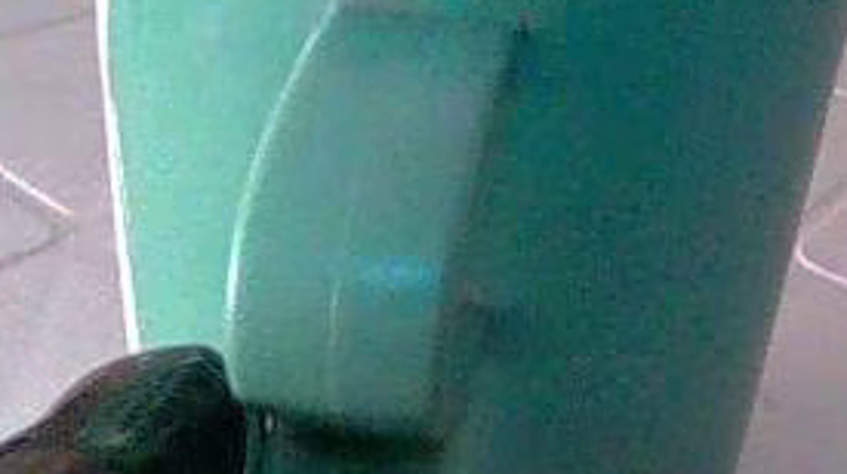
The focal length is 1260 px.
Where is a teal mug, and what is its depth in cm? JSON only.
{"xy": [475, 44], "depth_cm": 9.6}
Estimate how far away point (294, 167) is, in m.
0.087
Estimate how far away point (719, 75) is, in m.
0.112
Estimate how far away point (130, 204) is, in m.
0.126
